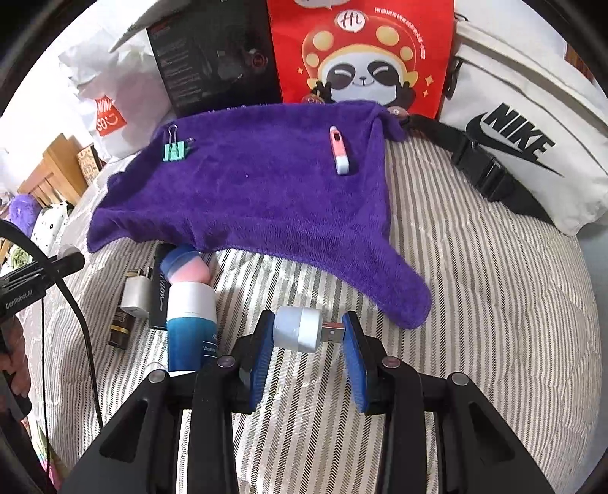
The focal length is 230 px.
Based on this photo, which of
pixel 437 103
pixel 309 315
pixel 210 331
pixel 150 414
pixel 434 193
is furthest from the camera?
pixel 437 103

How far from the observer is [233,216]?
16.0cm

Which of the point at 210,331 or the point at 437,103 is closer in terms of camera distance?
the point at 210,331

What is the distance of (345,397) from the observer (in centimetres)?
12.7

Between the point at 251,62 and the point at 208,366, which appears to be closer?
the point at 208,366

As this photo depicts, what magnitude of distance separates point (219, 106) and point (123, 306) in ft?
1.096

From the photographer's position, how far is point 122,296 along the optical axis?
0.175 meters

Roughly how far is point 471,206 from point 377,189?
0.123 metres

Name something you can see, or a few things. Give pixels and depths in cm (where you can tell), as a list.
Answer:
- teal binder clip [173, 151]: 27.1 cm
- white Nike bag [524, 125]
- small white USB plug light [304, 333]: 10.5 cm
- white charger [135, 298]: 14.8 cm

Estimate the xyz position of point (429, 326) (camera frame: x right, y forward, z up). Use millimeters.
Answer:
(85, 144, -48)

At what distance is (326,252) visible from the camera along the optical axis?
0.155 meters

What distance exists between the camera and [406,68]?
203mm

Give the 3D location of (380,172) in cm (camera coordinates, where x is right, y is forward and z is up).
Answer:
(5.8, 17.6, 7.0)

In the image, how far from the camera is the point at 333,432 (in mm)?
115

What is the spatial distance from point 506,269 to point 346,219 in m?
0.160

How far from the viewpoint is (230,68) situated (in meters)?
0.248

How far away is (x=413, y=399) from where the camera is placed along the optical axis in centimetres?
5.7

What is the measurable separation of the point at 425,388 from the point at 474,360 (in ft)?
0.332
